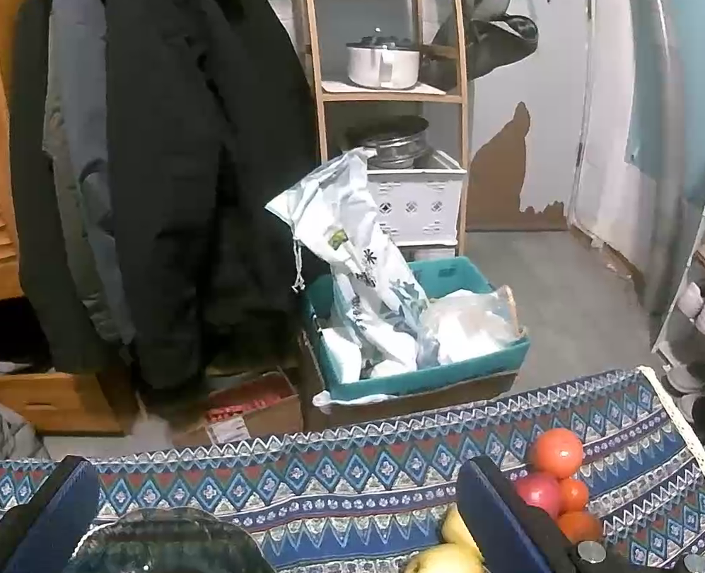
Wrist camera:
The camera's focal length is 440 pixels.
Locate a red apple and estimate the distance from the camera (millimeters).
column 538, row 492, 390 millimetres
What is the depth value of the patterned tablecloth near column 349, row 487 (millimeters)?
443 millimetres.
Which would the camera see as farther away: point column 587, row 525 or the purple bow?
I don't see the purple bow anywhere in the frame.
